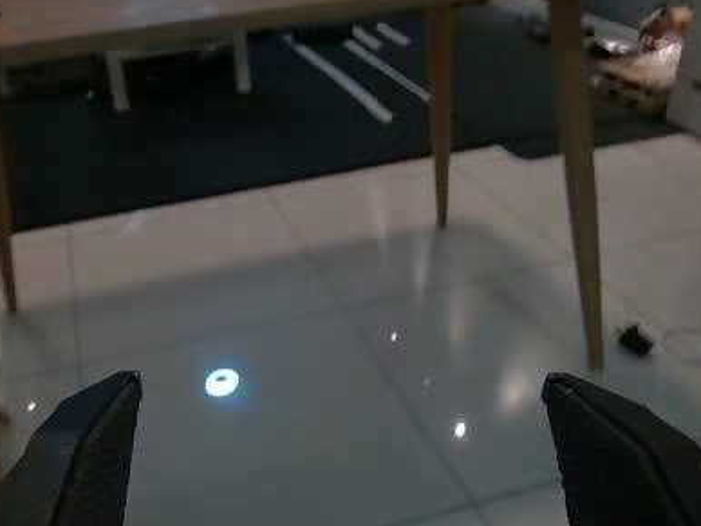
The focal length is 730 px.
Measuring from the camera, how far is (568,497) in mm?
107

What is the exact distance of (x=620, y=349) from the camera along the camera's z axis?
1.437 metres

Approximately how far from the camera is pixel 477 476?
1160 millimetres

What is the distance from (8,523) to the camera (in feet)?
0.228

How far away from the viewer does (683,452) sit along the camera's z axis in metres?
0.088

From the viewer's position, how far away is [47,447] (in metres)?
0.081

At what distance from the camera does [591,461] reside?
0.098 m

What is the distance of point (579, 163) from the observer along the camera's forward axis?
3.965ft
